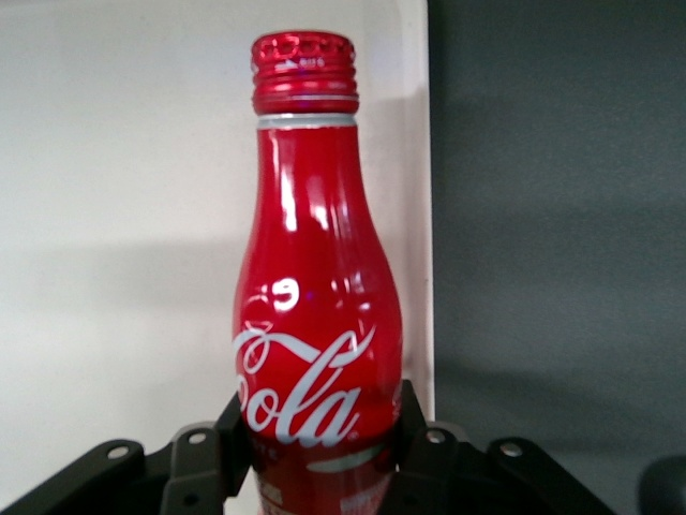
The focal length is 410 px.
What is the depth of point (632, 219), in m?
0.161
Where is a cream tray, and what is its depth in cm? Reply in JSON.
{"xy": [119, 214], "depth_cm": 19.2}
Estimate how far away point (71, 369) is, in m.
0.208
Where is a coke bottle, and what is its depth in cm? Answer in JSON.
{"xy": [313, 290], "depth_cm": 10.0}
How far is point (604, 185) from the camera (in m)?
0.161
